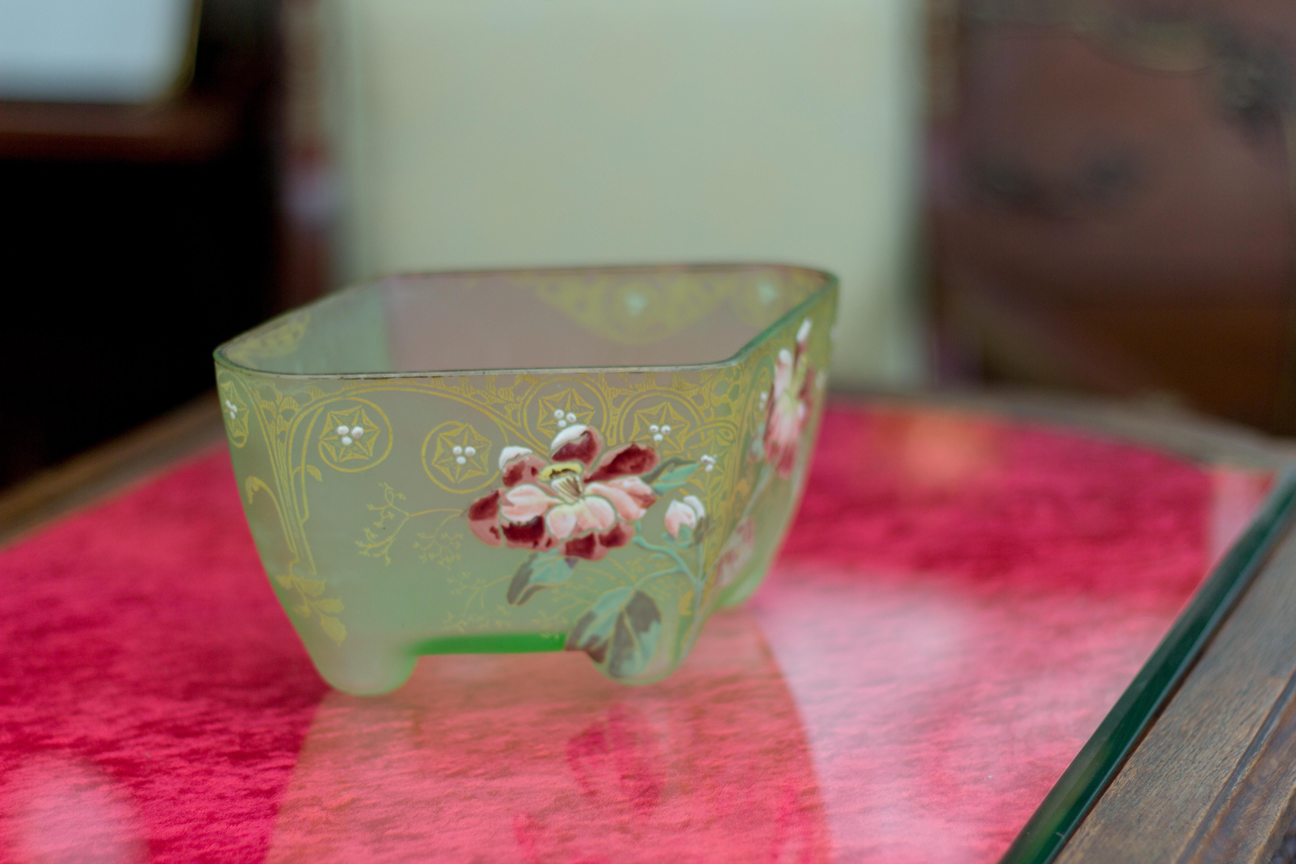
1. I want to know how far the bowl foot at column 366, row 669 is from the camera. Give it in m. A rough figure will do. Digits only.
0.38
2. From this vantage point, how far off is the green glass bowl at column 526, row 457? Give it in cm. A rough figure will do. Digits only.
35
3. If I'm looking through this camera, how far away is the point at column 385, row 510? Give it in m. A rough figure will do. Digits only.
0.36
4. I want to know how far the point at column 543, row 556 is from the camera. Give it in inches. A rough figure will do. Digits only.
14
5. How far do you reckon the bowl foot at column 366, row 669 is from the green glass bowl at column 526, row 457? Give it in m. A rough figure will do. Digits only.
0.06
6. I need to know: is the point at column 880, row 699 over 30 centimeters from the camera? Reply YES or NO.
YES
